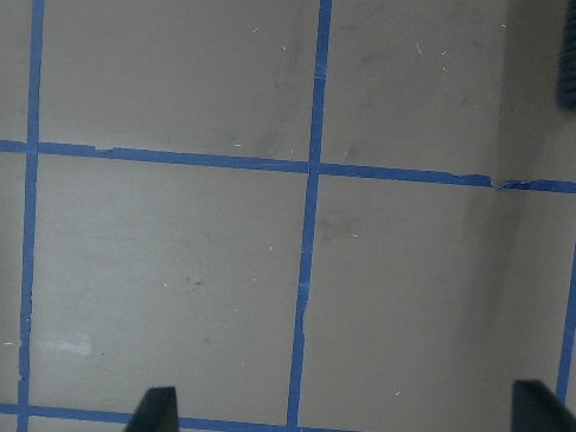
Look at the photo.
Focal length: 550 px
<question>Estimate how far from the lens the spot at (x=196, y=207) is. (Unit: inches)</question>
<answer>18.9 in</answer>
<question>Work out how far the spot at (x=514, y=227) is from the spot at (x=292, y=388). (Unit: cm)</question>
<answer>24.3 cm</answer>
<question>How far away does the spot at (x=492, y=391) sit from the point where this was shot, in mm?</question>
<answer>495 mm</answer>
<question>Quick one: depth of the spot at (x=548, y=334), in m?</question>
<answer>0.487 m</answer>
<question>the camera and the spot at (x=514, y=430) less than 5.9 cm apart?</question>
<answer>no</answer>
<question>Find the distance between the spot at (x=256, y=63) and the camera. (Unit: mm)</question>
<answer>463 mm</answer>
